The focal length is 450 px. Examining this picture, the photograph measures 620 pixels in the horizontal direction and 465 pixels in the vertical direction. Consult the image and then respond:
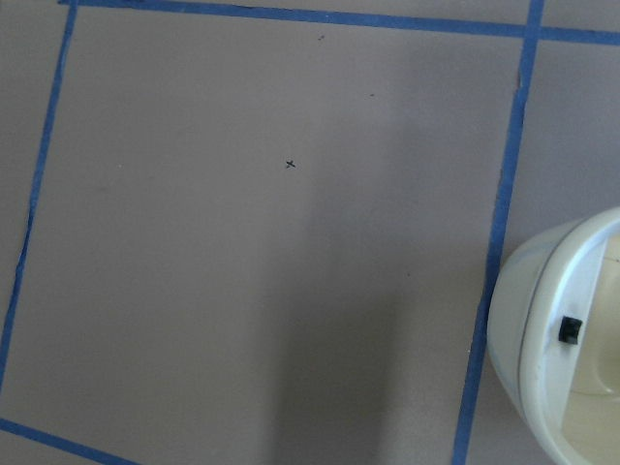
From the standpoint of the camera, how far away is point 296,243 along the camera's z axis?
14.28 inches

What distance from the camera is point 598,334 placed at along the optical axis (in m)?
0.314

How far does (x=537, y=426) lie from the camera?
0.198 meters

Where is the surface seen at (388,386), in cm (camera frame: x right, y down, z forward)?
(5.9, 11.8, 34.2)

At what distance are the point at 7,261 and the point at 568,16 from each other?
0.518 meters

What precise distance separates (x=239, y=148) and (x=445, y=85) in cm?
17.2

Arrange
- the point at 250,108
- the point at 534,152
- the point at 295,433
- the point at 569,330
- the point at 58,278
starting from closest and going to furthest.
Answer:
1. the point at 569,330
2. the point at 534,152
3. the point at 295,433
4. the point at 250,108
5. the point at 58,278

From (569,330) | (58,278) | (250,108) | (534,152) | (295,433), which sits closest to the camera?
(569,330)

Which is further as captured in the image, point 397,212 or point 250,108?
point 250,108

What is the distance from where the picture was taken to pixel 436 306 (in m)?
0.338

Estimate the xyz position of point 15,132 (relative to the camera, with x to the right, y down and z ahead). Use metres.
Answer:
(-0.280, -0.094, 0.424)

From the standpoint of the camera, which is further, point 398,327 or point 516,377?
point 398,327

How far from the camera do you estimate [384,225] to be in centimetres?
35.0

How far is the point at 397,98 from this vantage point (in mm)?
353

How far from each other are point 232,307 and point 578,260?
257 mm

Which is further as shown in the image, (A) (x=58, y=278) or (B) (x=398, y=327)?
(A) (x=58, y=278)

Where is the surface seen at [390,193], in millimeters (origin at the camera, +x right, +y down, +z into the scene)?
(62, -29, 350)

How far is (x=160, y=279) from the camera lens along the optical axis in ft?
1.263

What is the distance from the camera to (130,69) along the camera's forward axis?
403 mm

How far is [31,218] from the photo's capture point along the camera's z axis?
415 millimetres

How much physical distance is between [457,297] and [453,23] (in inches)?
8.33

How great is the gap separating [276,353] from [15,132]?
32.4cm

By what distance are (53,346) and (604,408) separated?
0.443m
